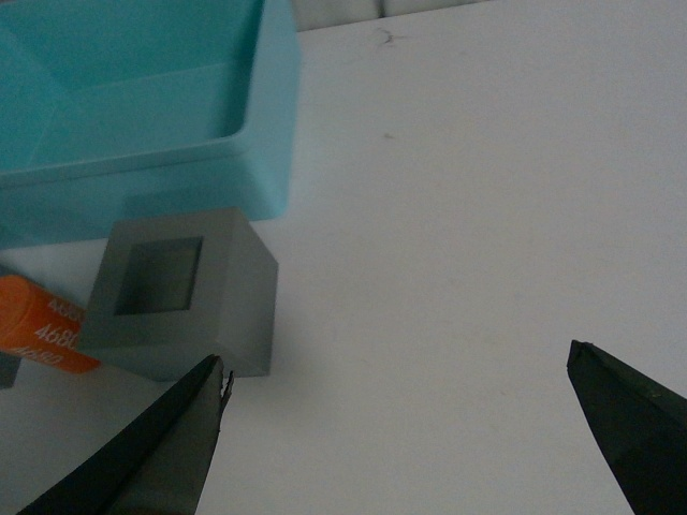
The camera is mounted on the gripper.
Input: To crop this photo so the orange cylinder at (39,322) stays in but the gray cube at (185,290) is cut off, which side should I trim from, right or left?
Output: right
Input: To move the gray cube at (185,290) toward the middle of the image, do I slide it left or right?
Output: right
